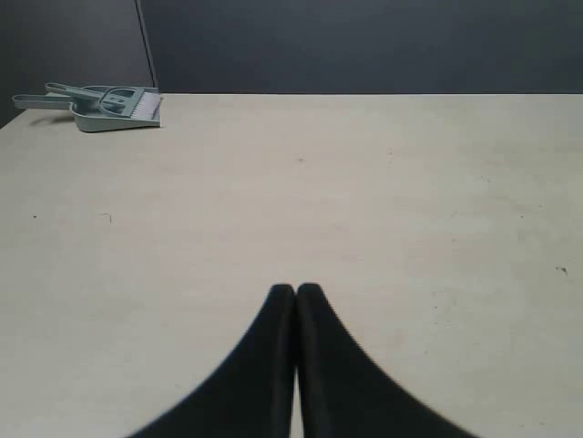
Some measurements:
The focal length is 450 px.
Pixel (x=336, y=152) appears at a camera distance of 51.9 centimetres.
Pixel (x=240, y=151) appears at a camera distance of 52.4 centimetres.
Pixel (x=494, y=183) appears at a camera distance of 46.1 centimetres.
Pixel (x=281, y=84) appears at a camera distance of 86.4 centimetres.
Pixel (x=465, y=344) appears at a camera distance of 30.3 centimetres.
Pixel (x=563, y=265) appears at a camera distance of 36.3 centimetres.
The camera sees pixel (x=495, y=389) at a depth of 27.6 centimetres.
The real-world distance between pixel (x=563, y=265) and pixel (x=240, y=151) is approximately 33.7 centimetres.
